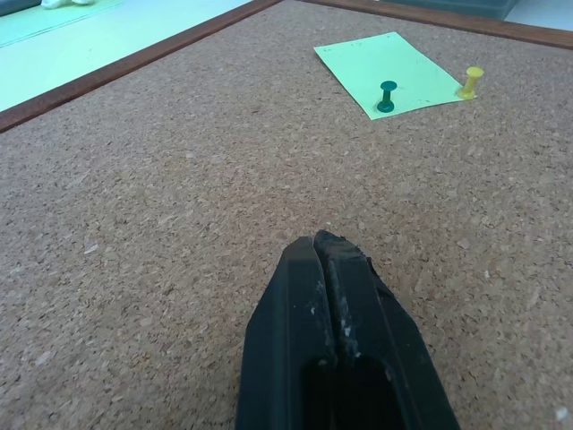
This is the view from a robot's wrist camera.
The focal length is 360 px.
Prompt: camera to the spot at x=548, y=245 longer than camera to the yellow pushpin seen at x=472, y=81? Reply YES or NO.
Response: NO

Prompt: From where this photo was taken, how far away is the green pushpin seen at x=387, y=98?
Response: about 0.157 m

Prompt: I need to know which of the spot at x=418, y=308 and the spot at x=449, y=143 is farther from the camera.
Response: the spot at x=449, y=143

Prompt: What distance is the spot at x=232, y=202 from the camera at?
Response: about 0.128 m

